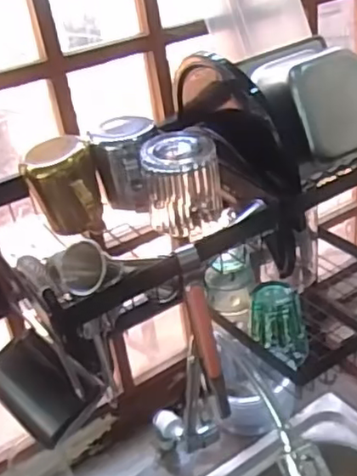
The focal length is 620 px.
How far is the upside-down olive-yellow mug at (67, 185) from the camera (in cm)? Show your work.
Edge pixels: (49, 139), (75, 234)
True span ≈ 11.0 cm
Span in pixels = √((75 − 49)² + (234 − 139)²) = 98 px
Depth = focal length × true span ÷ span in pixels = 620 × 11.0 ÷ 98 = 69.6 cm
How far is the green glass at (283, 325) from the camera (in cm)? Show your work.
Edge pixels: (275, 280), (294, 370)
True span ≈ 12.3 cm
Span in pixels = √((294 − 275)² + (370 − 280)²) = 92 px
Depth = focal length × true span ÷ span in pixels = 620 × 12.3 ÷ 92 = 82.9 cm
